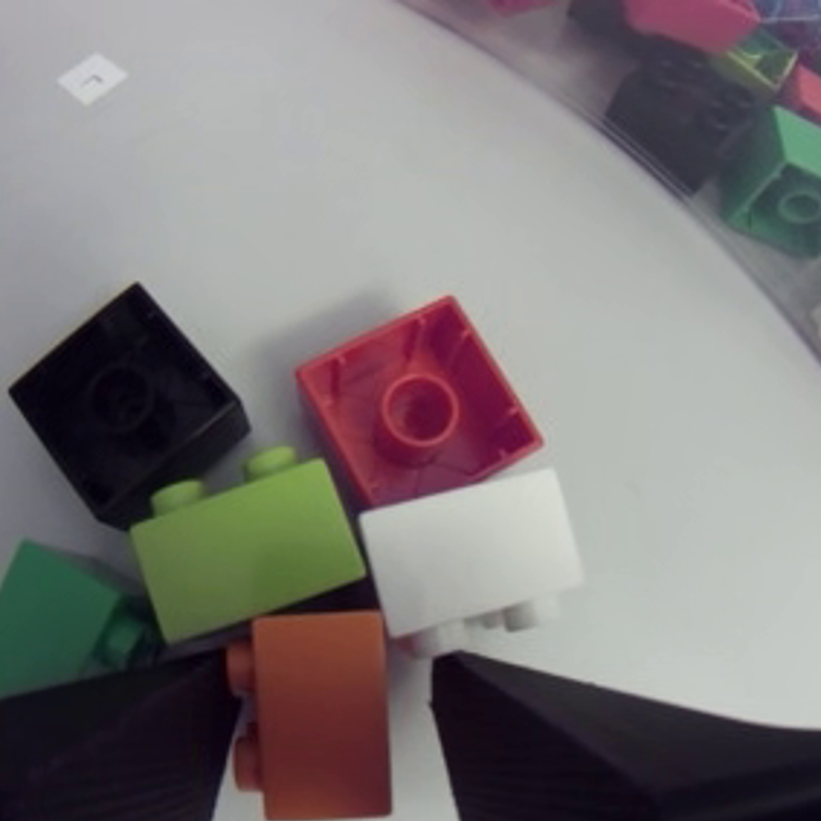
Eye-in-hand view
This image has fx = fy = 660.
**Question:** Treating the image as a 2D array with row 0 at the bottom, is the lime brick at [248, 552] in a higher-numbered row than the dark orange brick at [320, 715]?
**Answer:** yes

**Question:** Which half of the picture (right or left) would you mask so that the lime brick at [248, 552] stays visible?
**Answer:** right

